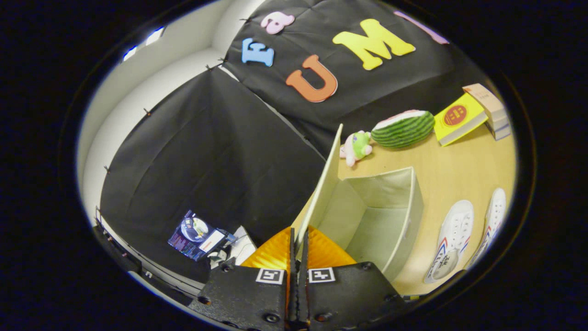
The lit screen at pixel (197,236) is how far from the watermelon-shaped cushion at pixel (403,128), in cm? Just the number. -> 126.0
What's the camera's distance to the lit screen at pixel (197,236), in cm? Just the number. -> 67.0
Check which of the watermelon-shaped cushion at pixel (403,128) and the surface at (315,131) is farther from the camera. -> surface at (315,131)
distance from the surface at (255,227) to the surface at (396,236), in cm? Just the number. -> 99.6
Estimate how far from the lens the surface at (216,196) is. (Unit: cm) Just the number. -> 90.9
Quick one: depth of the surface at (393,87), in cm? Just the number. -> 49.9
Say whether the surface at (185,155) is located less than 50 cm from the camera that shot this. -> no
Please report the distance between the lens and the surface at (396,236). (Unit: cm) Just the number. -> 28.1
